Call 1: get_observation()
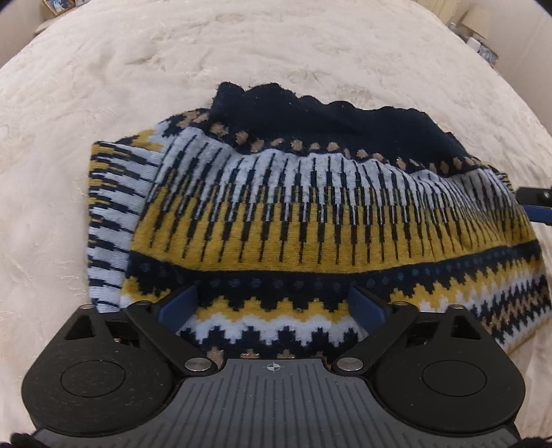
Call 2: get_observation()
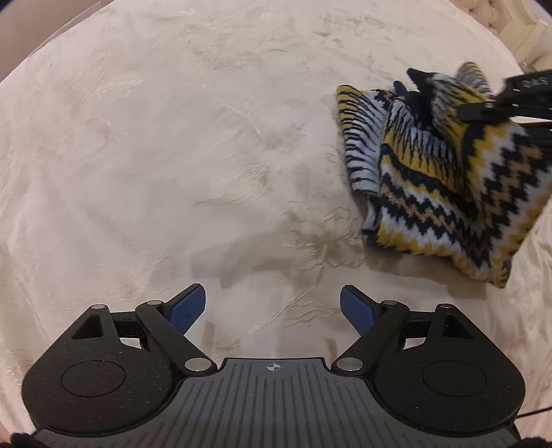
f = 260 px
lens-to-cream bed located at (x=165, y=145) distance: 7.9in.
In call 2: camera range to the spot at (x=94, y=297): 5.9in.
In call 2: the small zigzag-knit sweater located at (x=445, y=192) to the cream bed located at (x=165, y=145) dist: 11.3in.
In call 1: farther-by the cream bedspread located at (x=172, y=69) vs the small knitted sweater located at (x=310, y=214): 3.2in.
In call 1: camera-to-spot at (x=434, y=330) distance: 3.0in.
